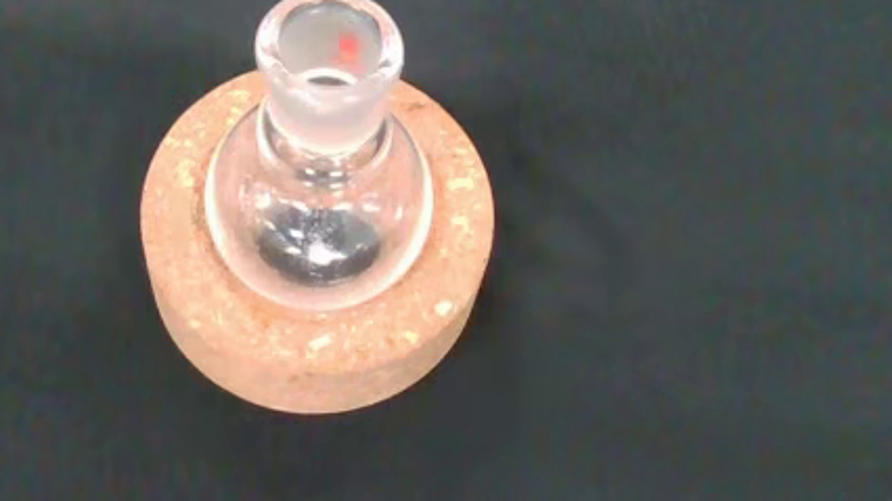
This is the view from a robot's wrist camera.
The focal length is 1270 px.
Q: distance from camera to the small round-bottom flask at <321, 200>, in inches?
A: It's 10.4 in away.
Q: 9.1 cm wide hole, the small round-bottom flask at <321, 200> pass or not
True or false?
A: True
